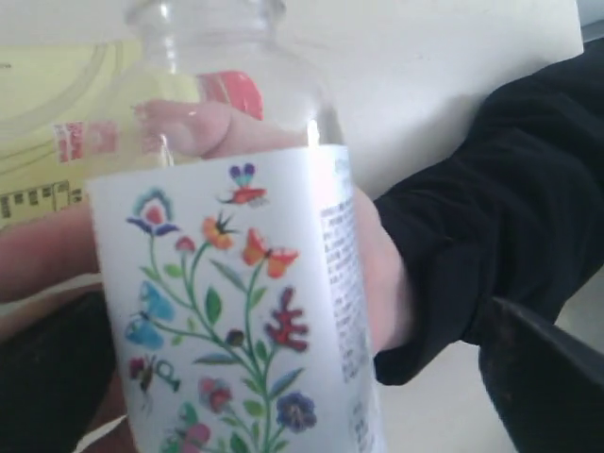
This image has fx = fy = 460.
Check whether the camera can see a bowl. No.
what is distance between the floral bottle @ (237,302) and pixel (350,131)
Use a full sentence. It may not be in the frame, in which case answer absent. Pixel (350,131) lies at a distance from the floral bottle @ (237,302) of about 9.8 inches.
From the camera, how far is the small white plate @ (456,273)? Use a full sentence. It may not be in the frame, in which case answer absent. absent
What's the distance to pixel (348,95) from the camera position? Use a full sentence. In camera coordinates, pixel (348,95) has a depth of 12.9 inches.
